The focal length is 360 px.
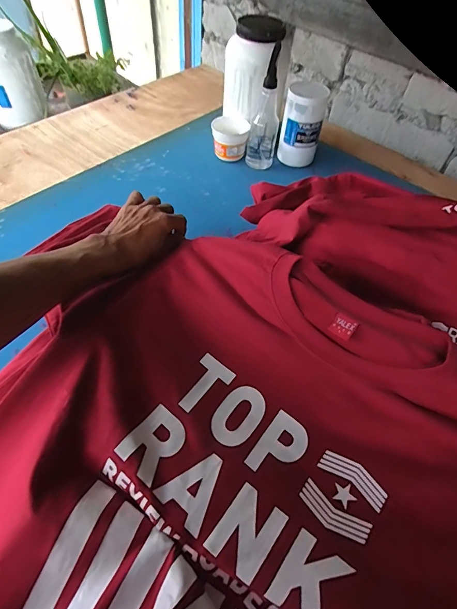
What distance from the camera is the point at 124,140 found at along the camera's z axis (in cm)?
96.8

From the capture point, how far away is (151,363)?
41.4 cm

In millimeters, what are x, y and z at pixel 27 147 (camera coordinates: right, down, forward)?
(-500, -390, 893)

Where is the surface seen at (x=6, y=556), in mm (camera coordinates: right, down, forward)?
(-192, 217, 310)

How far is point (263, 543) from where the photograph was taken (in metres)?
0.323

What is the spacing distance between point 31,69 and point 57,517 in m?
1.188

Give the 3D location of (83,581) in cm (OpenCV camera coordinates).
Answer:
(-12.6, 24.0, 31.2)

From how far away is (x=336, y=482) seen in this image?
355mm

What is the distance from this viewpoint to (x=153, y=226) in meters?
0.492

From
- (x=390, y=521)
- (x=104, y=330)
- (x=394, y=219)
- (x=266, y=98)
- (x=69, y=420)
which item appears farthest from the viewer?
(x=266, y=98)

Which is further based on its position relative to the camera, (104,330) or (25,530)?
(104,330)

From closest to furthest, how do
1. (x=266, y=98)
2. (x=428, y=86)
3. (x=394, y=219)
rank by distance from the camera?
(x=394, y=219) < (x=266, y=98) < (x=428, y=86)

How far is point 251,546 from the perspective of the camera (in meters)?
0.321

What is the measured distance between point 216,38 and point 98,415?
4.998 feet

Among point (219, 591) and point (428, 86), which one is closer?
point (219, 591)

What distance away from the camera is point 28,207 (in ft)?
2.576

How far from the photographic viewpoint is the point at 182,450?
36.7 cm

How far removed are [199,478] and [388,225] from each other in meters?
0.422

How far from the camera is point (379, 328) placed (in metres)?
0.386

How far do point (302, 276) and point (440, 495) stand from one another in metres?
0.250

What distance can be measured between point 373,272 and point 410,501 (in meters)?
0.291

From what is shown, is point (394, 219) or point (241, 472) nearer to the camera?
point (241, 472)

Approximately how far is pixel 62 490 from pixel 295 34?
1.378 meters
